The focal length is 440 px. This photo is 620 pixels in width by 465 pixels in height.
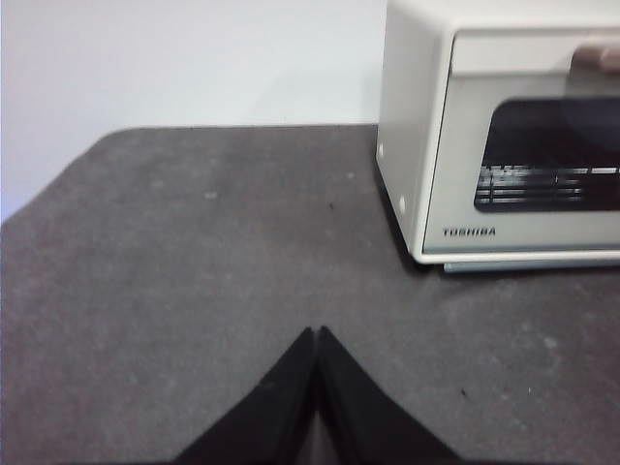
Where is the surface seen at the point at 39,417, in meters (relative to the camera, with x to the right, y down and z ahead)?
(-0.173, 0.115, 0.275)

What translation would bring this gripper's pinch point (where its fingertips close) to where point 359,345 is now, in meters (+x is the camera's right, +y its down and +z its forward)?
(0.030, 0.053, 0.200)

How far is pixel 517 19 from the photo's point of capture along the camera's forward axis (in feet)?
0.865

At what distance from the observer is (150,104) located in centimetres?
69.4

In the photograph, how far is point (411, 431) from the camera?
0.072m

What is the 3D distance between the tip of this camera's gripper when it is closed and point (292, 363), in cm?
2.5

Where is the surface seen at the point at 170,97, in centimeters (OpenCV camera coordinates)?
(-22.8, -21.2, 68.9)

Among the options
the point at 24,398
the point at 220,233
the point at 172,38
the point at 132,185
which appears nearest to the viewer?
the point at 24,398

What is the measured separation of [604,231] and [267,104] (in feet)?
1.669

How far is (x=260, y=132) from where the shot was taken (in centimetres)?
70.7

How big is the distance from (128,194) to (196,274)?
0.196 m

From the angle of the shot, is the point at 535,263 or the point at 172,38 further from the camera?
the point at 172,38

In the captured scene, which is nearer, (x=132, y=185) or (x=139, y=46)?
(x=132, y=185)

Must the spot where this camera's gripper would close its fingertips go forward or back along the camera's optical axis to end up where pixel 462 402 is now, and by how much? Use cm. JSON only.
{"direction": "forward", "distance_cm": 15.9}

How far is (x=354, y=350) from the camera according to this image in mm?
320

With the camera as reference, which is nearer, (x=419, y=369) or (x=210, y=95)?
(x=419, y=369)

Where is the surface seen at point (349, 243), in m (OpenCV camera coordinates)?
(0.032, 0.010, 0.435)

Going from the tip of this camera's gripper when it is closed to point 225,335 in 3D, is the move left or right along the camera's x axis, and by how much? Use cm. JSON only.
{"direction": "left", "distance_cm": 7.0}

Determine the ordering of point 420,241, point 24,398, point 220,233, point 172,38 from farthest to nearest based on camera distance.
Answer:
point 172,38 > point 220,233 > point 420,241 > point 24,398

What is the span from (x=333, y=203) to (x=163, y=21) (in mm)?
384

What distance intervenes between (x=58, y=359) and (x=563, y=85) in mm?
390

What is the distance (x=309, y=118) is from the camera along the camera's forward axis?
71.9 centimetres

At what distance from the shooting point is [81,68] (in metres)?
0.661

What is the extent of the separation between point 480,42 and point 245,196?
321 millimetres

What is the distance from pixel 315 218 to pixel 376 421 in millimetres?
406

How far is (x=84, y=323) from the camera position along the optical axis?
34.5cm

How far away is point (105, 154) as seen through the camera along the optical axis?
2.085 ft
